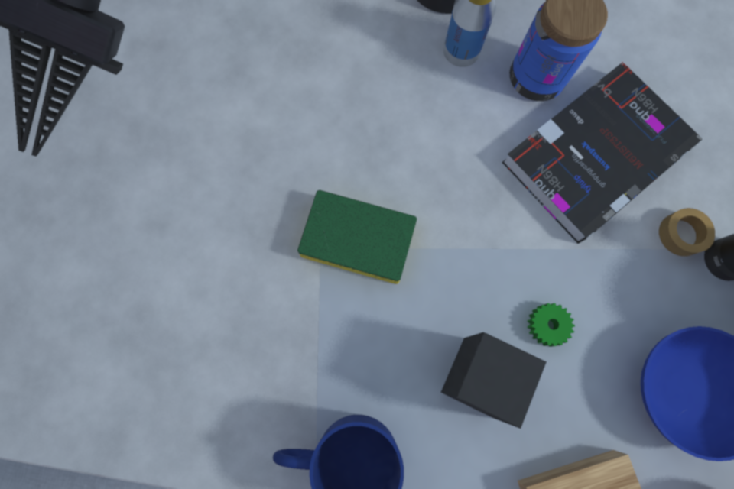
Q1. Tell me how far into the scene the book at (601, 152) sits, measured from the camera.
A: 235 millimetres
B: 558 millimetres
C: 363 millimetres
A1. B

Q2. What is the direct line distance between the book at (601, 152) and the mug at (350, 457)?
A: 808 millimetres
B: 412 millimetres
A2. B

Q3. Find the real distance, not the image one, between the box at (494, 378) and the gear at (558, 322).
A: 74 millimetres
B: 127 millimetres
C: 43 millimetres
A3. B

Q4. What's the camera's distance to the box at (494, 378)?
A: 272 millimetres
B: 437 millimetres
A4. B

